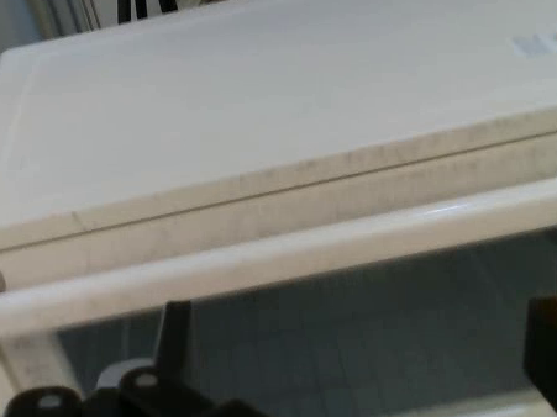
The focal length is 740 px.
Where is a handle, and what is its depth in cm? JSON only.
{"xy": [542, 204], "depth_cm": 37.9}
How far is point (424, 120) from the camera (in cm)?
42.7
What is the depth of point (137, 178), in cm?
44.4
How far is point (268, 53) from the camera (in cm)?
56.3
